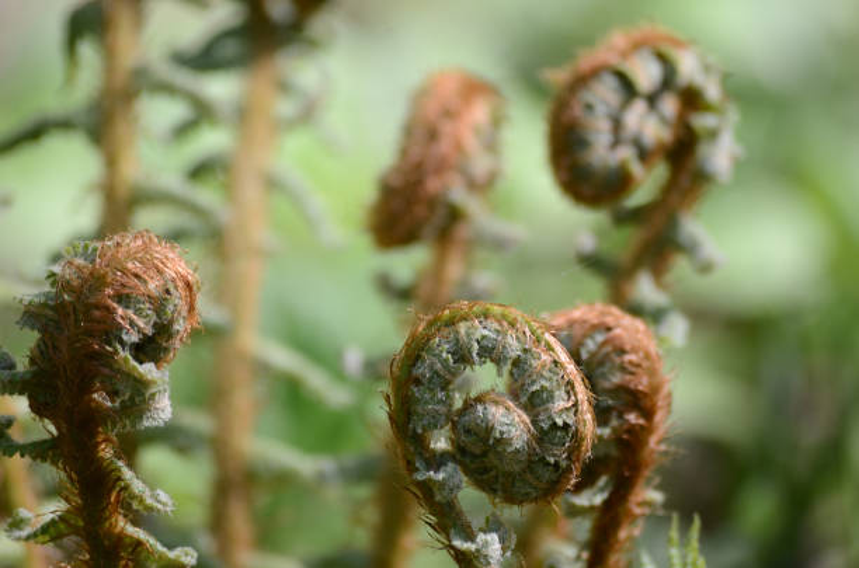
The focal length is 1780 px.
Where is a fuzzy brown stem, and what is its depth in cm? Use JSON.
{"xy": [660, 225], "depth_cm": 31.9}
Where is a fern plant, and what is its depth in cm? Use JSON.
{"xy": [636, 136], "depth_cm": 30.5}
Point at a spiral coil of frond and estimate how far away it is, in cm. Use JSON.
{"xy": [438, 157], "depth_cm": 33.9}
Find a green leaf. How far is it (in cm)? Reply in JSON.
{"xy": [301, 372], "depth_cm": 36.9}
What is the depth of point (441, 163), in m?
0.340
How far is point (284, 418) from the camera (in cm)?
46.7
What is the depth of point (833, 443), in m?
0.481
